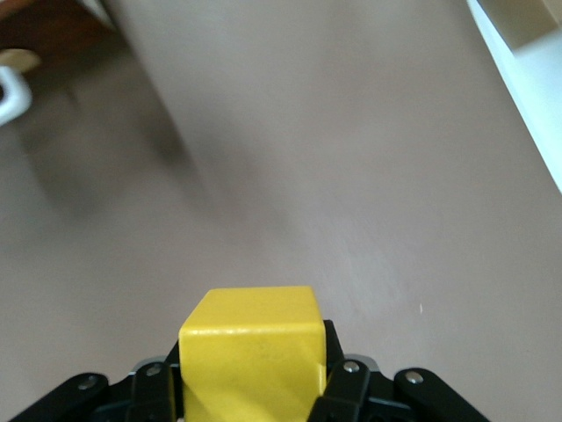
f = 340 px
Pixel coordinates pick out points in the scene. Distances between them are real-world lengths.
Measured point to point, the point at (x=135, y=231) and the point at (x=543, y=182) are forty-eight centimetres apart.
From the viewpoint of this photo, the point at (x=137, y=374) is eleven centimetres away.
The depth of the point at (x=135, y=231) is forty centimetres.
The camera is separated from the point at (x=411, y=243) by forty centimetres.
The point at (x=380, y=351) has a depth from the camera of forty-one centimetres.
